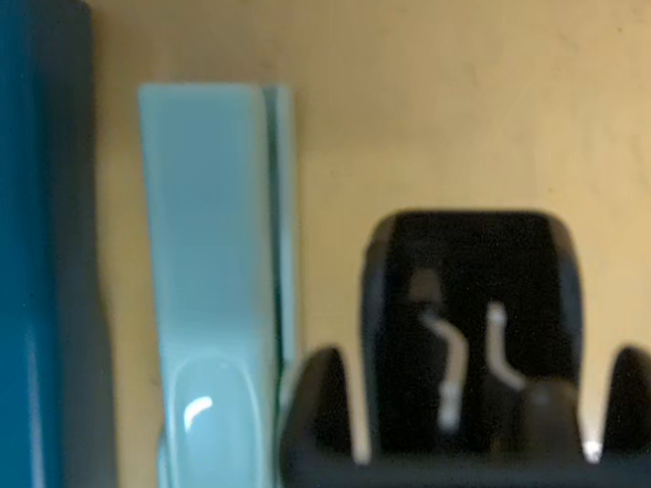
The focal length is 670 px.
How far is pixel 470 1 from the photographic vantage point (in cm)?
15.4

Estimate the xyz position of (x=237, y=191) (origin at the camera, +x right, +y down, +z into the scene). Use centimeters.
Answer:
(-1.4, -0.9, 12.7)

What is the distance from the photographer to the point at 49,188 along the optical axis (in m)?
0.14

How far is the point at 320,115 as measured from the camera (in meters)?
0.16

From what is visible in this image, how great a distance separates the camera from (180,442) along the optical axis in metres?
0.14

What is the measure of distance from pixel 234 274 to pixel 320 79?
5.2 cm

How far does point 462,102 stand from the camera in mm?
158

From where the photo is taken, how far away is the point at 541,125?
158 millimetres

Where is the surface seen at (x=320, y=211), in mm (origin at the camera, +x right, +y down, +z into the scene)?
(1, -8, 164)

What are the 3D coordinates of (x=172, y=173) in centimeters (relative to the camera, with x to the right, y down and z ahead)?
(-2.5, -1.2, 12.7)

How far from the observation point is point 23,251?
0.14 meters

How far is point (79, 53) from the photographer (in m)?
0.15

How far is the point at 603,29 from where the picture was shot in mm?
154

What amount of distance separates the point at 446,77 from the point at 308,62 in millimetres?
32

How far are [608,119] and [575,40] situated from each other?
0.067 ft
